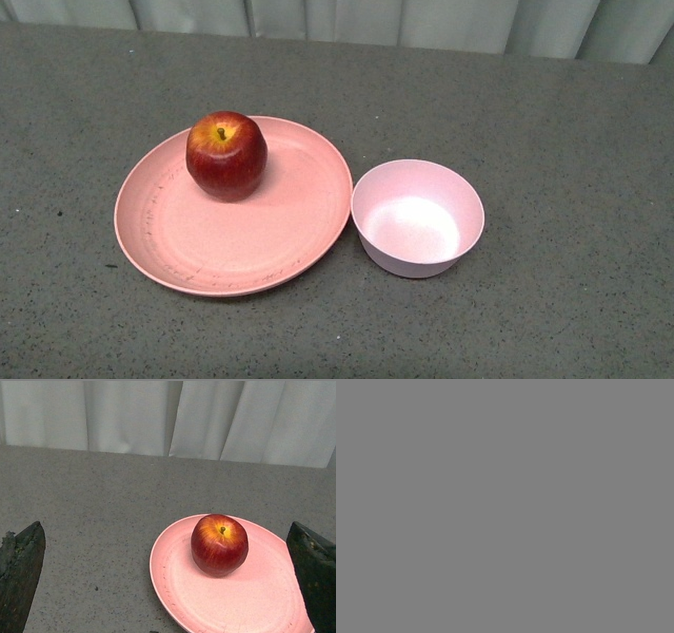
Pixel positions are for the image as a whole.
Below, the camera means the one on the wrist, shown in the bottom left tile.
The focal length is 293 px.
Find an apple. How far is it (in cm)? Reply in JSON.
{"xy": [218, 544], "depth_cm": 38.1}
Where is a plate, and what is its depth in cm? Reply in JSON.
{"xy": [231, 606], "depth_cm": 37.8}
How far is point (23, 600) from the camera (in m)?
0.083
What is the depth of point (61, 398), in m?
0.650
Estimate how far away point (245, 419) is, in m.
0.646
